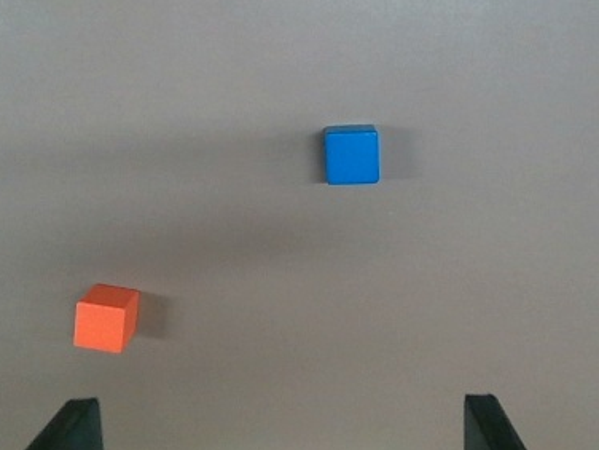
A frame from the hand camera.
[request] I'd like to know the vertical offset, gripper frame, from my fingers' line to the blue block. Answer in a sentence.
[reply] For the arm to point straight at the blue block, its up/down shift in the gripper's own frame is 4.4 cm up.
[request] Relative to where the hand is now, is the blue block left or right? Answer in a sentence.
[reply] With the gripper as reference, the blue block sits to the right.
[request] Estimate how far from the lens the blue block is. Answer in a sentence.
[reply] From where the picture was taken, the blue block is about 57.6 cm away.
